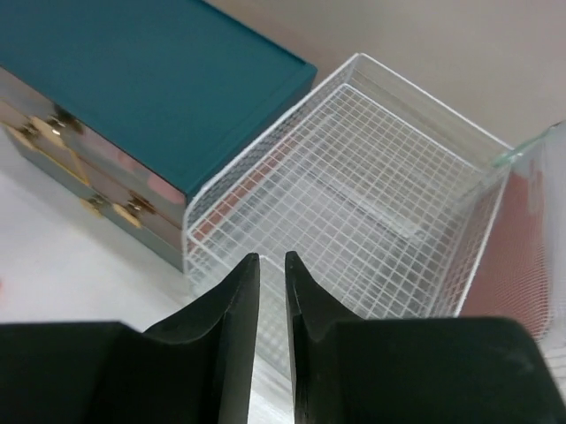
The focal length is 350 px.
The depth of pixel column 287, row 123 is 35.3 centimetres.
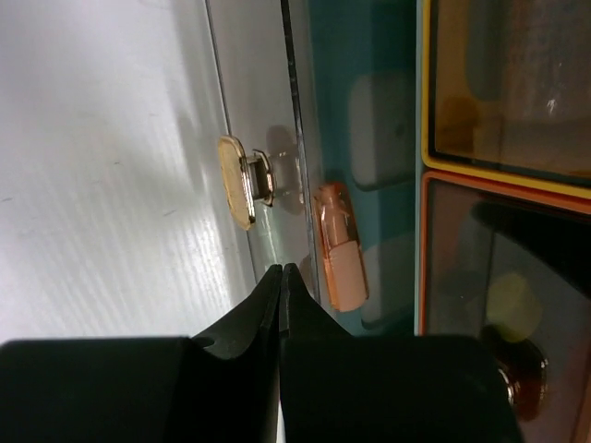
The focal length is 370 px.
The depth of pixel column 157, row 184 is 17.7 centimetres.
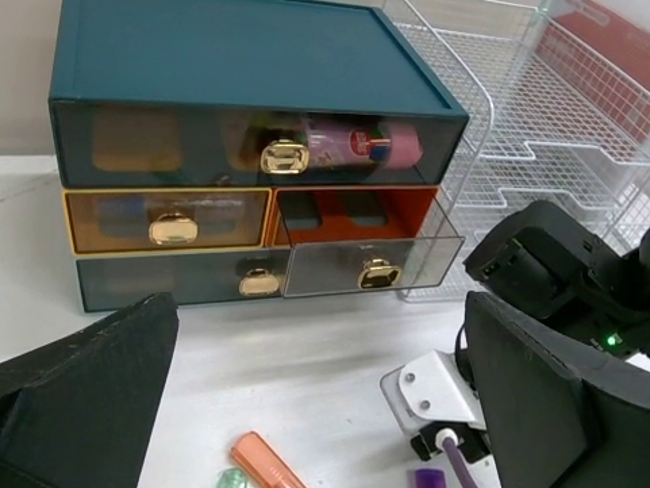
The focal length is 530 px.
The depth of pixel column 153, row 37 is 44.0 centimetres.
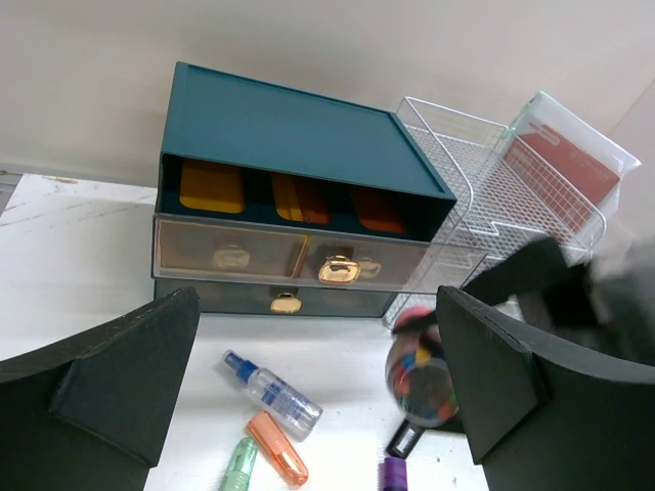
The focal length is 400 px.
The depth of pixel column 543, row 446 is 7.4 centimetres.
